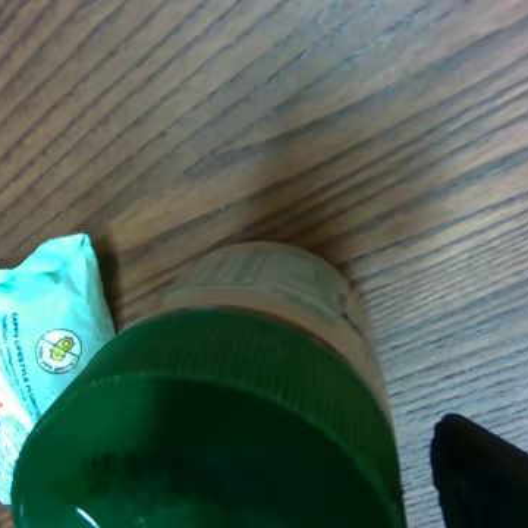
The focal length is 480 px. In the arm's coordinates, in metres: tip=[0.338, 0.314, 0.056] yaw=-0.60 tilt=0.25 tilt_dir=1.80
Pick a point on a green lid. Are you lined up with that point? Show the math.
Green lid: pixel (216, 427)
Spot straight below the gripper: (225, 436)
Gap right in the image ≈ 0.003 m
Gap up in the image ≈ 0.018 m
Image right, in the arm's axes = (cos(yaw), sin(yaw)) = (cos(-0.60), sin(-0.60)) = (0.825, -0.565)
Image up, in the arm's axes = (-sin(yaw), cos(yaw)) = (0.565, 0.825)
Move = gap right × image right + gap up × image up = 0.003 × (0.825, -0.565) + 0.018 × (0.565, 0.825) = (0.013, 0.013) m
Goal = tip + move = (0.338, 0.314) + (0.013, 0.013) = (0.351, 0.327) m
Distance to move = √(0.013² + 0.013²) = 0.018 m
Lined up (within 0.02 m)? 0.018 < 0.02, so yes
